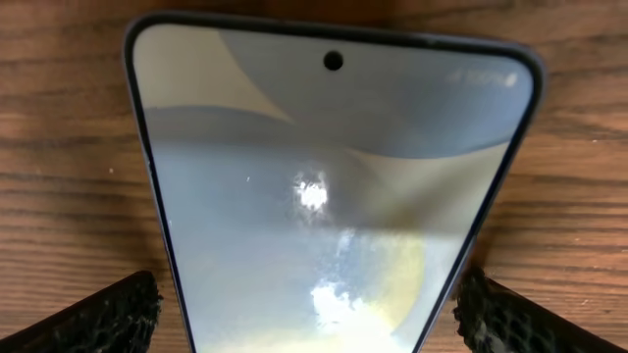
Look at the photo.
**Question:** I'd like the distance from the camera to the surface at (189, 321). Answer in a sentence.
**Answer:** From the viewpoint of this photo, the surface at (189, 321) is 108 mm away.

**Question:** Does the gap between the lens and the surface at (103, 85) exceed 51 mm? Yes or no?
**Answer:** Yes

**Question:** What's the depth to the surface at (75, 158)? Answer in a sentence.
**Answer:** Along the camera's viewing axis, the surface at (75, 158) is 76 mm out.

**Question:** What's the distance from my viewpoint to the surface at (571, 333)? Answer in a sentence.
**Answer:** Seen from the camera, the surface at (571, 333) lies at a depth of 62 mm.

**Question:** I'd like to know the distance between the surface at (367, 159) and the surface at (571, 333). Answer in a sentence.
**Answer:** distance from the surface at (367, 159) to the surface at (571, 333) is roughly 53 mm

**Question:** Tell me the distance from the camera to the surface at (541, 280). Answer in a sentence.
**Answer:** The z-distance from the camera to the surface at (541, 280) is 94 mm.

**Question:** How far does the camera sit from the surface at (367, 159)? Answer in a sentence.
**Answer:** Looking through the camera, the surface at (367, 159) is about 71 mm away.

